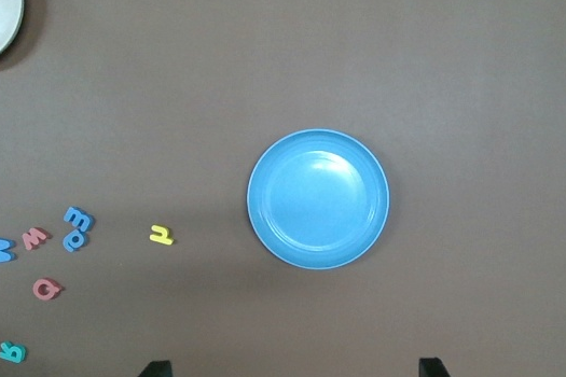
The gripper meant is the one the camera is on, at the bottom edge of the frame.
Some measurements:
**Question:** The distance from the gripper fingertips to the blue plate near (318, 190) is what?
**Answer:** 446 millimeters

